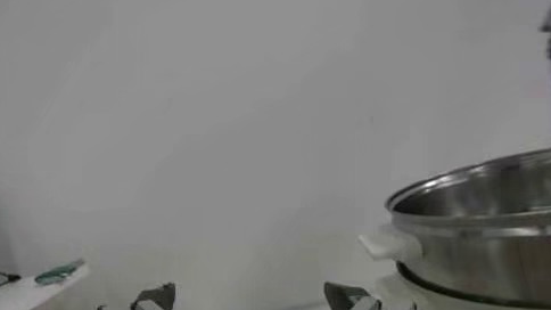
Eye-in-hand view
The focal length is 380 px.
The handle at (388, 244) length? Use mm. No need to be exact.
around 66 mm
